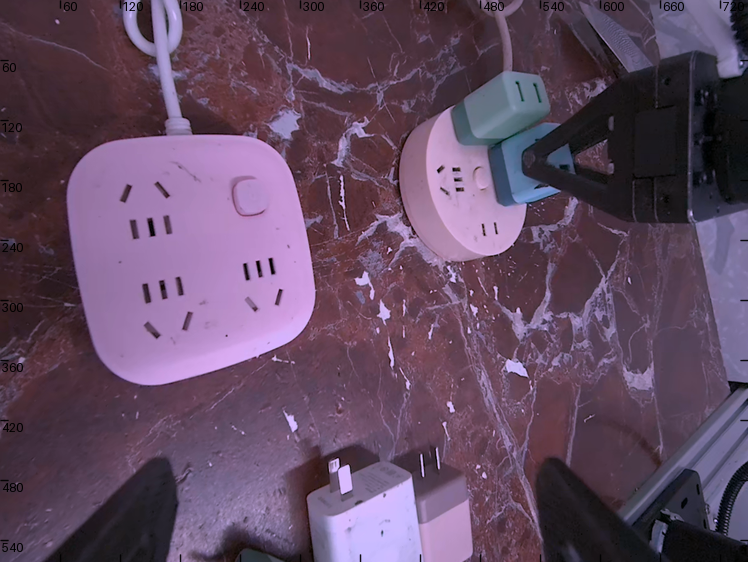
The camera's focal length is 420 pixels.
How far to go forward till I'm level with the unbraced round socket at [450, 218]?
18.7 centimeters

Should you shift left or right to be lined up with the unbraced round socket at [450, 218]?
right

